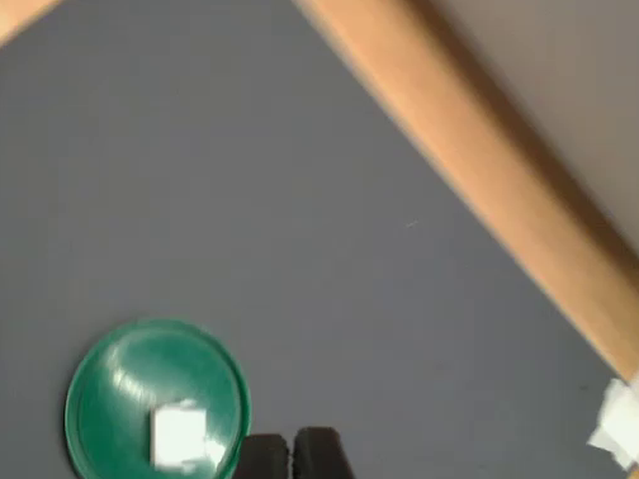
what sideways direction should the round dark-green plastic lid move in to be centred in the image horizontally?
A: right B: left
A: right
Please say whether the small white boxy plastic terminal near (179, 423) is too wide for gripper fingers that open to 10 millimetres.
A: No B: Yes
B: Yes
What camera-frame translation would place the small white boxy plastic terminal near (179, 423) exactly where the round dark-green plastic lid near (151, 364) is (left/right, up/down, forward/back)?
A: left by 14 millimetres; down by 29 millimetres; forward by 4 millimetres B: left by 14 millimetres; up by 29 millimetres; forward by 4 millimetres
B: left by 14 millimetres; up by 29 millimetres; forward by 4 millimetres
